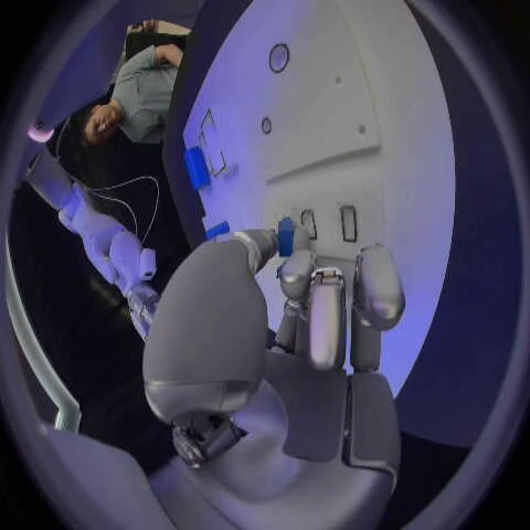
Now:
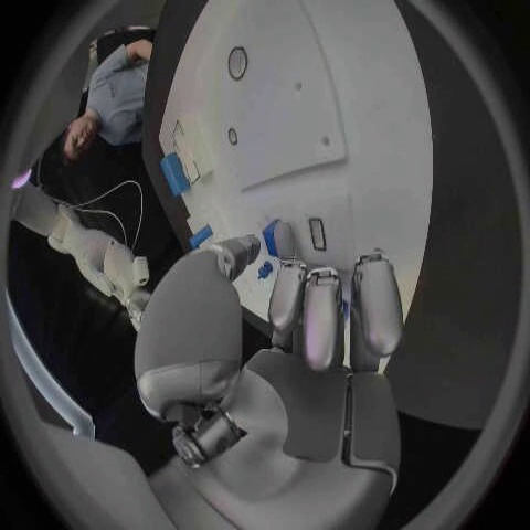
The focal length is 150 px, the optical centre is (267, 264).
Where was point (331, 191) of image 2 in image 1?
[365, 179]
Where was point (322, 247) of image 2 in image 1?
[353, 238]
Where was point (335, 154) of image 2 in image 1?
[370, 141]
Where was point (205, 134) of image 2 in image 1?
[236, 124]
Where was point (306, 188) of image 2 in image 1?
[338, 177]
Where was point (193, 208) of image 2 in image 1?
[210, 204]
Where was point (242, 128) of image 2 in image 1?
[277, 117]
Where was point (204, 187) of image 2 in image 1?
[226, 181]
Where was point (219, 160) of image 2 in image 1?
[247, 152]
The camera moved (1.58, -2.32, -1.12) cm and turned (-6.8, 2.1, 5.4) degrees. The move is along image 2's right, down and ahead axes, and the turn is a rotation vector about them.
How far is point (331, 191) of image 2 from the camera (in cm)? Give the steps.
In image 1: (365, 179)
Lens distortion: too large to triangulate
Estimated depth ≈ 9.1 cm
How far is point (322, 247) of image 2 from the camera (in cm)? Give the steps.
In image 1: (353, 238)
Lens distortion: too large to triangulate
Estimated depth ≈ 11.5 cm
